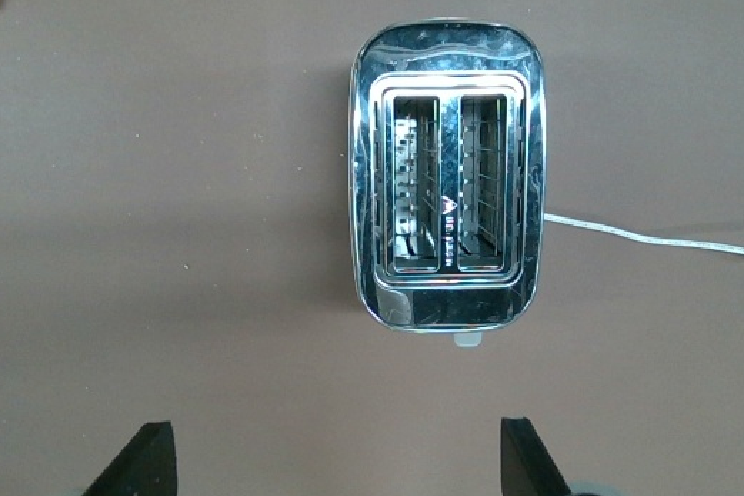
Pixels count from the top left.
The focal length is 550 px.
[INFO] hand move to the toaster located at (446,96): right by 6.8 cm; up by 12.9 cm; forward by 27.1 cm
